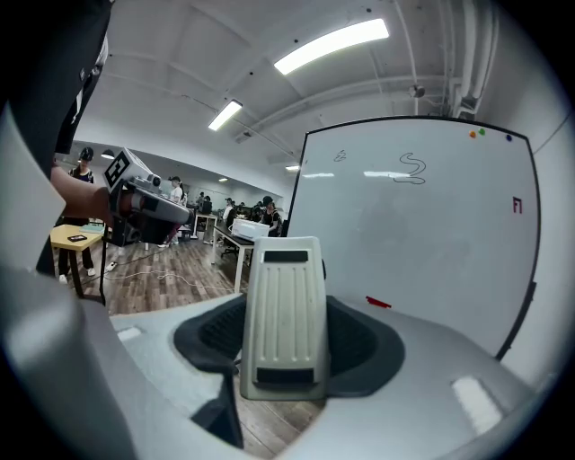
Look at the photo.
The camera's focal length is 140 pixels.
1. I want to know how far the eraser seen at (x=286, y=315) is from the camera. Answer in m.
0.074 m
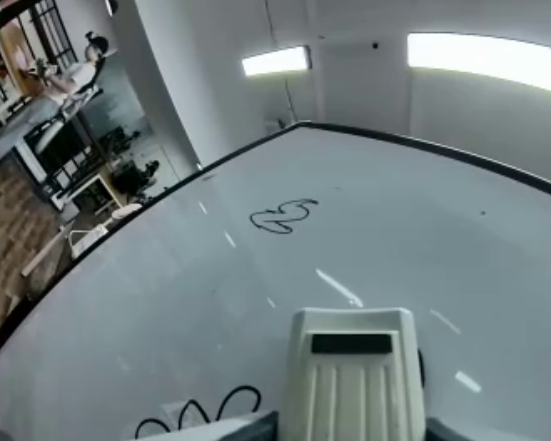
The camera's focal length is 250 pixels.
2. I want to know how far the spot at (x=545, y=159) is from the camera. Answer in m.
1.163 m
